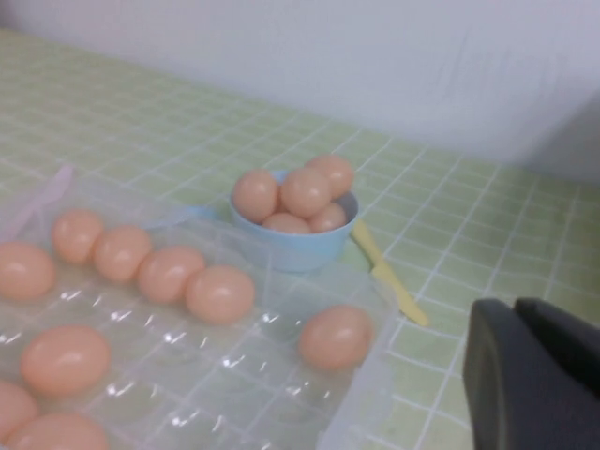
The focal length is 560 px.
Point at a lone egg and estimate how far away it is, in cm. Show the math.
Location: (337, 336)
Edges: (336, 305), (336, 370)
Size in the image = 370 - 305 = 65 px
True size ≈ 4.6 cm
Depth = focal length · true size / size in the image = 560 · 4.6 / 65 = 39.6 cm
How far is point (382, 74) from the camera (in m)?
0.771
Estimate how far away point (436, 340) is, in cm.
43.8
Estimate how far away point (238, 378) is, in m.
0.385
